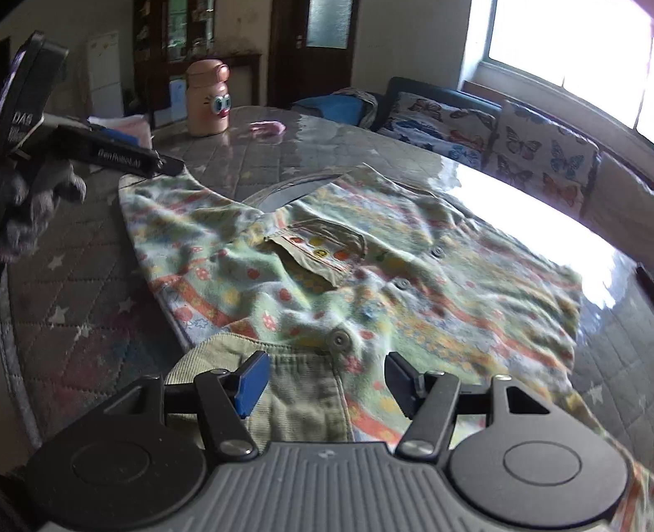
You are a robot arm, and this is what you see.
<question>How much distance separates the camera from pixel (x=96, y=225)? Answer in a sentence.</question>
<answer>That's 29.0 centimeters.</answer>
<question>How much distance separates the camera from pixel (x=161, y=121)? Answer in a sentence.</question>
<answer>That's 317.4 centimeters.</answer>
<question>How much distance separates the camera from pixel (x=509, y=283)? Answer in a sentence.</question>
<answer>That's 26.8 centimeters.</answer>
<question>How much distance separates the camera from pixel (x=246, y=61)? Answer in a sentence.</question>
<answer>That's 225.5 centimeters.</answer>
<question>How much distance separates the camera from pixel (x=225, y=160)? Answer in a sentence.</question>
<answer>That's 43.4 centimeters.</answer>
